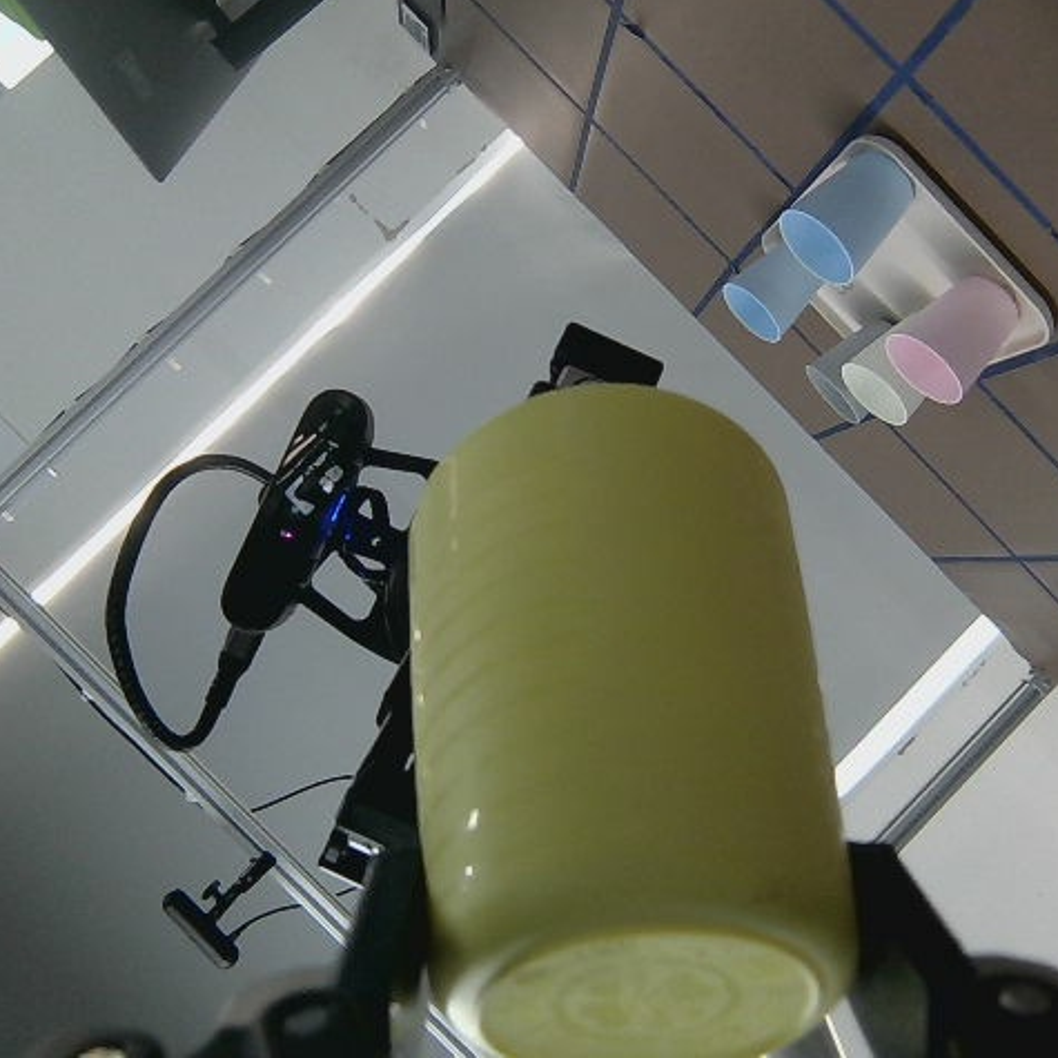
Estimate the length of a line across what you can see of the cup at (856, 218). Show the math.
Real size ≈ 6.7 cm
Edges: (820, 183), (882, 244)
Size in the image = √((882 - 820)² + (244 - 183)²) = 87 px
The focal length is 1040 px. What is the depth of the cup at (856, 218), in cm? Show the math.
Depth = focal length · real size / size in the image = 1040 · 6.7 / 87 = 80.1 cm
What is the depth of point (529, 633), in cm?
14.4
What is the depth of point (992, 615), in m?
1.437
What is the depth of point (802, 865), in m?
0.130
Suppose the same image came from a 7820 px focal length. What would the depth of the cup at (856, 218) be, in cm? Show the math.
Depth = focal length · real size / size in the image = 7820 · 6.7 / 87 = 602.2 cm
